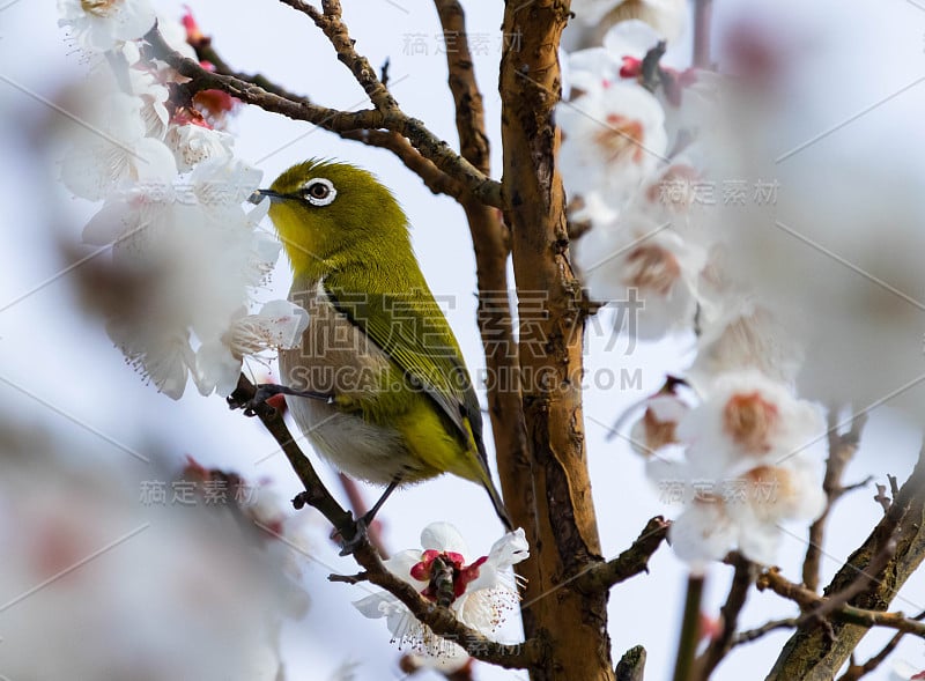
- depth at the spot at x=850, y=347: 22 cm.
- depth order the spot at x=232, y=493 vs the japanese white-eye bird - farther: The japanese white-eye bird.
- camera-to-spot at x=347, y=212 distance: 42 cm.
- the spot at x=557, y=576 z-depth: 31 cm.
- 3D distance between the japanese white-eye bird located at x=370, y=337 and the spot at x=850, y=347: 17 cm.
